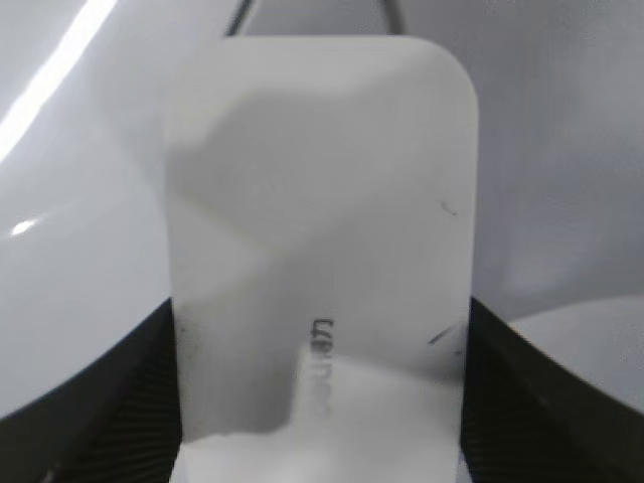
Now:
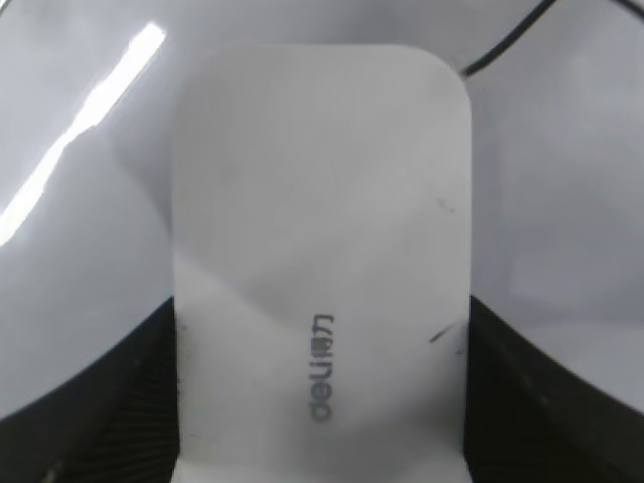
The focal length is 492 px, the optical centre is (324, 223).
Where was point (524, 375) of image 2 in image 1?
on the gripper
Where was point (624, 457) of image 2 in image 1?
on the gripper
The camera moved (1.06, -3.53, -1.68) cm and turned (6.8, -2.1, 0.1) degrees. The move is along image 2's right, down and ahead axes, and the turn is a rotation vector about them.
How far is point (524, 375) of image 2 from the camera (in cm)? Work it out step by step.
Match in image 1: it moves with the camera, so can't triangulate
Depth by eye: about 8.0 cm
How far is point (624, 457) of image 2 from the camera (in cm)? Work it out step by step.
Match in image 1: it moves with the camera, so can't triangulate
Depth by eye: about 6.1 cm
